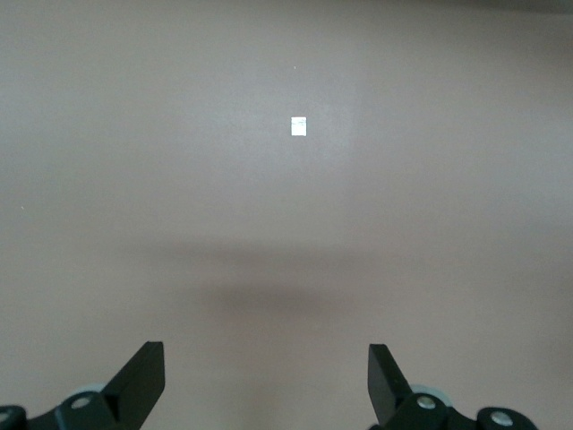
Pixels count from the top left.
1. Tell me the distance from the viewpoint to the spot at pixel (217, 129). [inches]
22.3 inches
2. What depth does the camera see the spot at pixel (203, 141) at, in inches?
22.4 inches
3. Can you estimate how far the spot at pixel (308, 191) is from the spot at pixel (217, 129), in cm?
18.1 centimeters
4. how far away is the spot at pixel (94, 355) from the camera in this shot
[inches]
24.2 inches
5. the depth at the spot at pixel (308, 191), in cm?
58.7 centimeters
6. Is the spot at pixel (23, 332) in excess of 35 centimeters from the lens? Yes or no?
Yes
